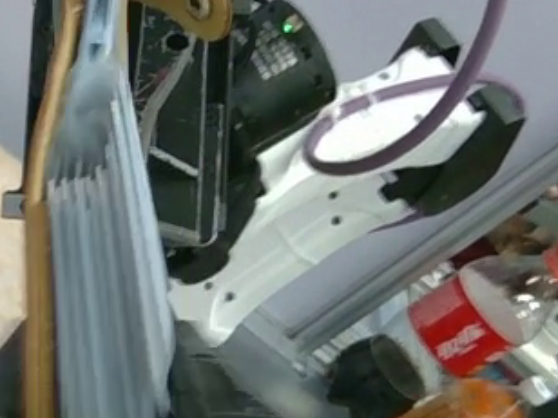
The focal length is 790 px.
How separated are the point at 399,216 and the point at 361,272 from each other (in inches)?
15.85

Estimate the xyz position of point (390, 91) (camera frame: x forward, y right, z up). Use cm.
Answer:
(51.8, 6.6, 7.3)

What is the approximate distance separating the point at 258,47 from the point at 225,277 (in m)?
0.276

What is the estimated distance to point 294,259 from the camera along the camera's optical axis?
610 millimetres

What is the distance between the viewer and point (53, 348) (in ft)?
0.351

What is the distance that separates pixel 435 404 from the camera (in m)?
1.015

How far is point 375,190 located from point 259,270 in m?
0.104

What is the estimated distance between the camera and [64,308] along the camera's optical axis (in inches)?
4.30

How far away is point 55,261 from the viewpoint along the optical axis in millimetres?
112

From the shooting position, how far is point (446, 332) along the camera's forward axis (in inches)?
36.99

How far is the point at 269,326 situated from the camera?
102.5 centimetres

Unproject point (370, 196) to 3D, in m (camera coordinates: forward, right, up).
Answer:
(0.590, 0.061, 0.009)

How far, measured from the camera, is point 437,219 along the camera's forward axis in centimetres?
96.4

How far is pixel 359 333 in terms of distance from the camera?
1064 mm

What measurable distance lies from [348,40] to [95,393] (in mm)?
777

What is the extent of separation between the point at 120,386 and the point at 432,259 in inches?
35.04

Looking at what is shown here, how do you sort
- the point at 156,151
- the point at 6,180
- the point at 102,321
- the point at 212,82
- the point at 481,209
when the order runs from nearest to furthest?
the point at 102,321
the point at 156,151
the point at 212,82
the point at 6,180
the point at 481,209

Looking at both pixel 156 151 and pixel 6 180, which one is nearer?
pixel 156 151

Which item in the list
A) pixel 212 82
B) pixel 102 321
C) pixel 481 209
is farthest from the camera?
pixel 481 209

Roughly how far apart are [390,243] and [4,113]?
1.581ft

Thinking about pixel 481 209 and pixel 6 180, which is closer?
pixel 6 180

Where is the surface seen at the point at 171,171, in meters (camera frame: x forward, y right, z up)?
(0.263, -0.037, 0.013)

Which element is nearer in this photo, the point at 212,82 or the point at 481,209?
the point at 212,82
